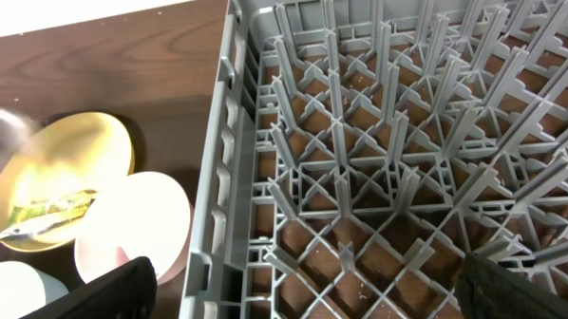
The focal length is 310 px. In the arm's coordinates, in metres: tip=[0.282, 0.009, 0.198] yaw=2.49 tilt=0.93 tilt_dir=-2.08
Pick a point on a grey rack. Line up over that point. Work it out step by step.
Grey rack: pixel (471, 152)
Spot straight below the gripper: (343, 315)
Error right in the image: about 0.138 m
Error up in the image: about 0.148 m
Image right, in the arm's axes = (cos(yaw), sin(yaw)) = (cos(2.49), sin(2.49)) = (-0.795, 0.606)
Image up, in the arm's axes = (-sin(yaw), cos(yaw)) = (-0.606, -0.795)
Move = error right * image right + error up * image up = 0.138 * (-0.795, 0.606) + 0.148 * (-0.606, -0.795) = (-0.199, -0.034) m
New position = tip + move = (0.282, 0.009) + (-0.199, -0.034) = (0.083, -0.025) m
Distance to move = sqrt((-0.199)^2 + (-0.034)^2) = 0.202 m
Lined up to begin with (within 0.02 m)? 0.202 >= 0.02, so no
